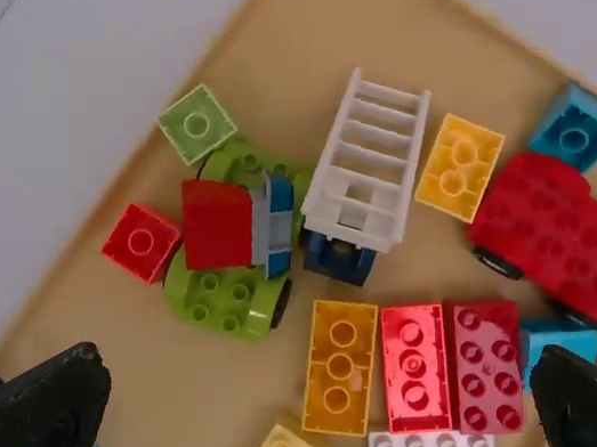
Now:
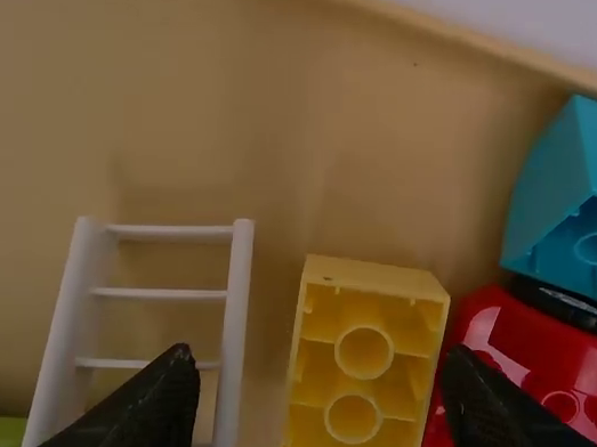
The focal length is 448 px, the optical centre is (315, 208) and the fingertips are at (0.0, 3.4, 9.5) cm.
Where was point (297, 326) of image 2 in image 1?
[439, 133]
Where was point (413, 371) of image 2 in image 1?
[482, 169]
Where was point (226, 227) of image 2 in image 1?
[415, 94]
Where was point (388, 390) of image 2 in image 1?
[469, 176]
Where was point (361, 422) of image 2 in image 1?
[454, 186]
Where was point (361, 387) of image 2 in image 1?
[459, 170]
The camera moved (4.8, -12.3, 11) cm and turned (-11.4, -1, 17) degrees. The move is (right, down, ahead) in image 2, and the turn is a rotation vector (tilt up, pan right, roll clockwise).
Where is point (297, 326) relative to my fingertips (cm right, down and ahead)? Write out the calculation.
In image 1: (439, 133)
Lens distortion: small
Corrected for the turn = (439, 133) rotated by (11.4, 1, -17) degrees = (413, 0)
Shift in y = 0 - 326 = -326 px
Pixels from centre = 0 - 208 = -208 px
Depth = (focal length * move down - pixels from centre * move ahead) / shift = (448 * (-12.3) - (-208) * 11) / (-326) = (-5510.4 - (-2288)) / (-326) = -3222.4 / (-326) = 9.9 cm
Right of the camera = (x - centre x) * depth / focal length = (297 - 315) * 9.9 / 448 = -0.4 cm
Down from the camera = (y - centre y) * depth / focal length = (326 - 208) * 9.9 / 448 = 2.6 cm
From the fingertips = (right, down, depth) - fingertips = (-0.4, 2.6, 9.9) - (0.0, 3.4, 9.5) = (-0.4, -0.8, 0.4) cm
If I closed now, would that point be between the fingertips? maybe
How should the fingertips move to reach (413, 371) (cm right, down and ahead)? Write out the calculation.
In image 1: (482, 169)
Lens distortion: small
Corrected for the turn = (482, 169) rotated by (11.4, 1, -17) degrees = (466, 25)
Shift in y = 25 - 371 = -346 px
Pixels from centre = 25 - 208 = -183 px
Depth = (focal length * move down - pixels from centre * move ahead) / shift = (448 * (-12.3) - (-183) * 11) / (-346) = (-5510.4 - (-2013)) / (-346) = -3497.4 / (-346) = 10.1 cm
Right of the camera = (x - centre x) * depth / focal length = (413 - 315) * 10.1 / 448 = 2.2 cm
Down from the camera = (y - centre y) * depth / focal length = (371 - 208) * 10.1 / 448 = 3.7 cm
From the fingertips = (right, down, depth) - fingertips = (2.2, 3.7, 10.1) - (0.0, 3.4, 9.5) = (2.2, 0.3, 0.6) cm
If I closed now, would that point be between the fingertips? maybe
